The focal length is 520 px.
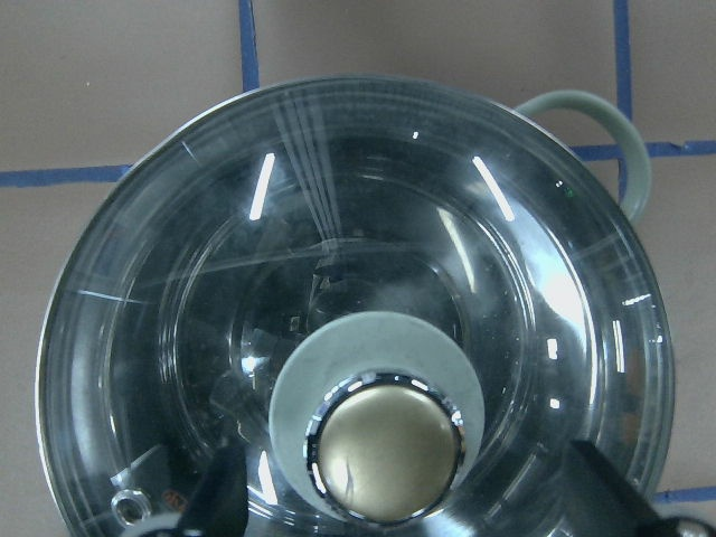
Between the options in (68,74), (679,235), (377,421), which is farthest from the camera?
(679,235)

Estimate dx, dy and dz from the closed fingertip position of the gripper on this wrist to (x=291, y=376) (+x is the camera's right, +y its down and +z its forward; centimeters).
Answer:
(-3.4, -2.4, 0.2)

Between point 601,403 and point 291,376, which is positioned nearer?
point 291,376

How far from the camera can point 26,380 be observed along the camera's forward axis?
32.0 centimetres

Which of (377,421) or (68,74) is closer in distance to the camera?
(377,421)

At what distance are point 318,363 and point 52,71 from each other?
27.4cm

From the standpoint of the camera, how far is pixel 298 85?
0.604 feet

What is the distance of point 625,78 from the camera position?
0.334 metres

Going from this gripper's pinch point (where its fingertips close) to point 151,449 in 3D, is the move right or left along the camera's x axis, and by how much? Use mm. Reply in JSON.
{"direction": "left", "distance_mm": 93}

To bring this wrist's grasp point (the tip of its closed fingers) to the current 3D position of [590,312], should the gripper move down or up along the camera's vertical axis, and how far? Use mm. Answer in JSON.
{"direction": "up", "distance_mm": 41}

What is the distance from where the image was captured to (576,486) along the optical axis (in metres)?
0.136

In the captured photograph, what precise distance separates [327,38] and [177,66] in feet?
0.306

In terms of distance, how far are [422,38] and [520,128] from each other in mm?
166

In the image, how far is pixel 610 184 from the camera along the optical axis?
13.28 inches

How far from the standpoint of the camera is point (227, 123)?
186mm

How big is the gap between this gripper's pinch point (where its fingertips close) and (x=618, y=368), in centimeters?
9.8

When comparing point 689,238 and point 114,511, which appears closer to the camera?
point 114,511

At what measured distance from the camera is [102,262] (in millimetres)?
186

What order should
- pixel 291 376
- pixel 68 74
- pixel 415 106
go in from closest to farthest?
pixel 291 376, pixel 415 106, pixel 68 74

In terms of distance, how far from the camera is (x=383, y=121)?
0.629 ft

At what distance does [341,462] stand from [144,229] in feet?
0.369

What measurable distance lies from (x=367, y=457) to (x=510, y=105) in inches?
10.33

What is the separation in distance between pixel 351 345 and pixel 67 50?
0.279m

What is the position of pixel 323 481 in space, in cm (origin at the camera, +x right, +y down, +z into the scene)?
(-1.1, 5.8, 14.0)

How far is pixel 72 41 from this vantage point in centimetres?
31.1

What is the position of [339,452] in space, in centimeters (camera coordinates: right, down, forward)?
(-0.6, 5.0, 13.9)

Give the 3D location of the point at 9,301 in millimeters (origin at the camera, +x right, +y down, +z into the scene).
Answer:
(-217, 21, 317)
